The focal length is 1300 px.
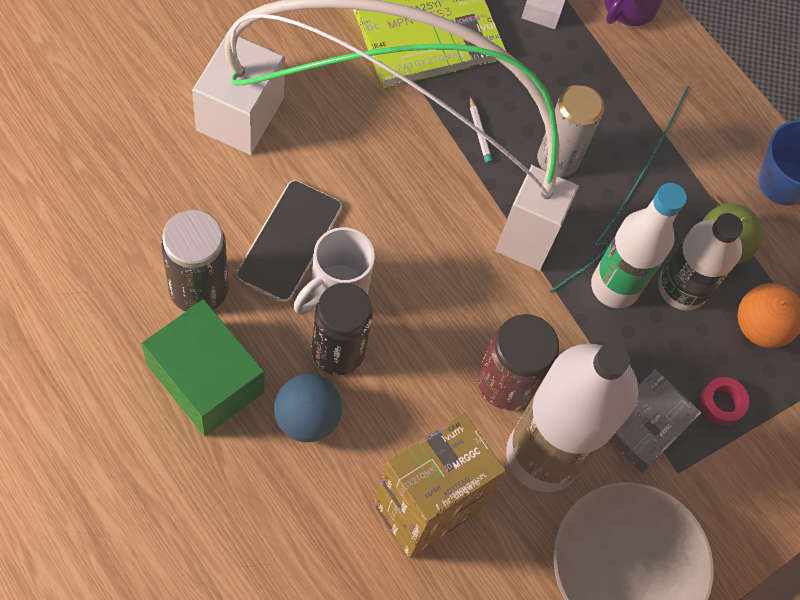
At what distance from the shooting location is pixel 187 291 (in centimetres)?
141.7

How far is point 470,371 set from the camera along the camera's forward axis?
1.486 metres

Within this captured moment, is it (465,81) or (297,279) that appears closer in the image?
(297,279)

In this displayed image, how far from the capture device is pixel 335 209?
1540 millimetres

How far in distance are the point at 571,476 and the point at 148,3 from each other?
79.1 cm

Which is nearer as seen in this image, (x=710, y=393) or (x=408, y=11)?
(x=408, y=11)

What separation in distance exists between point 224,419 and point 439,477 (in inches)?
11.35

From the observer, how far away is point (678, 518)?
4.602ft

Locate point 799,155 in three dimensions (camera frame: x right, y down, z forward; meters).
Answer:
(0.497, -0.180, 1.616)

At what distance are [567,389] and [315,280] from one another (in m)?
0.337

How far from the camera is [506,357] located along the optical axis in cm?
136.3

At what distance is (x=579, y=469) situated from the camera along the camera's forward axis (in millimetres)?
1367

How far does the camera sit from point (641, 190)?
1.599m

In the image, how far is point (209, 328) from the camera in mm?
1400

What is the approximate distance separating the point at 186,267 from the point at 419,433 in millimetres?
319

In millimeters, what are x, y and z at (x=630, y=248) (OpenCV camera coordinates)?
(249, -56, 1407)

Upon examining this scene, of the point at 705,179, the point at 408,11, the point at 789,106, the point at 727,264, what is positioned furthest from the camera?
the point at 789,106

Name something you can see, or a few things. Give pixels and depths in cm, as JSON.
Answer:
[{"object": "bottle", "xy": [638, 249], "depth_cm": 140.1}]
